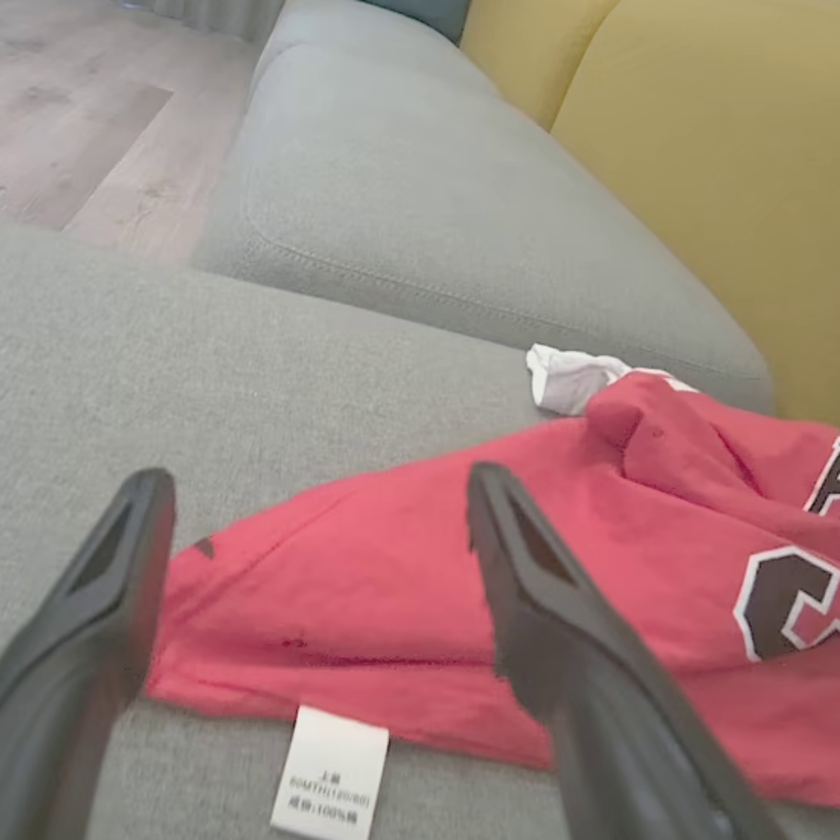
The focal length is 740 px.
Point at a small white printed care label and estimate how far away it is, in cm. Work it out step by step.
Pixel: (333, 773)
Edges: (286, 766), (378, 790)
Size in pixels = √((378 - 286)² + (790 - 766)²) = 95 px
Real size ≈ 2.5 cm
Distance from the camera = focal length · real size / size in pixels = 740 · 2.5 / 95 = 19.5 cm
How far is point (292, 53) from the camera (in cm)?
134.4
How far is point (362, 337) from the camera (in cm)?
42.1
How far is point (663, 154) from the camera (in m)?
1.098
